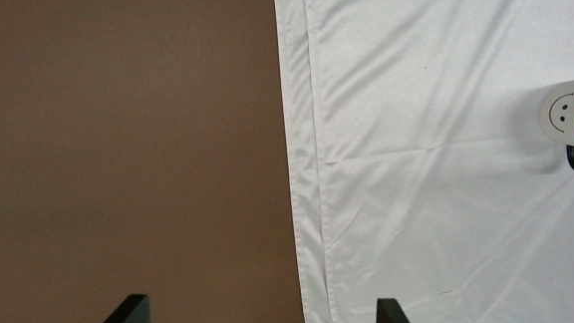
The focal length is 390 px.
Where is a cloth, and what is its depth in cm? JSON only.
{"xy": [428, 38], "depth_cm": 52.8}
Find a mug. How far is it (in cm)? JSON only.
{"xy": [571, 110], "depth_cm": 47.3}
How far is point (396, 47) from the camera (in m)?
0.532
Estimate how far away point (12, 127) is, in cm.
58.0
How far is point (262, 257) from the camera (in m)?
0.610
